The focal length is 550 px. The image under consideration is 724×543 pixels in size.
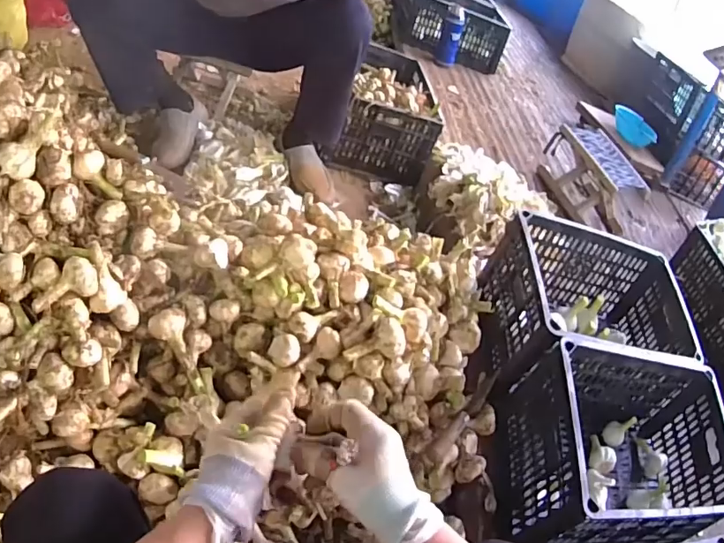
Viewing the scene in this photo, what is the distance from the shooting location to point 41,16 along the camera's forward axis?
1483 millimetres

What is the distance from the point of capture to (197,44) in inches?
46.22

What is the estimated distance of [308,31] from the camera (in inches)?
44.56

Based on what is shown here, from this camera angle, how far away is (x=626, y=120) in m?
1.794

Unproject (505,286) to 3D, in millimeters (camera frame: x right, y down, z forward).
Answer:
(282, 31, 1031)

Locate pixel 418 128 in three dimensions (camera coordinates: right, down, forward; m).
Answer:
(0.157, -0.351, 1.354)

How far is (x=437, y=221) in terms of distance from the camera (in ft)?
4.390

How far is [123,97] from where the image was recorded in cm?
119.0

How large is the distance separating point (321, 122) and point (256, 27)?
10.56 inches

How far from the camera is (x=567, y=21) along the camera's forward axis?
288.3cm

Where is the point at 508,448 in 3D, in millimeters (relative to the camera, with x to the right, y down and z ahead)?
(269, 295, 887)

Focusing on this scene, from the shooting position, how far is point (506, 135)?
1.671m

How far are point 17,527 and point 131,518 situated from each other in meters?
0.099

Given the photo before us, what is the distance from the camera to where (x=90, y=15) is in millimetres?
1015
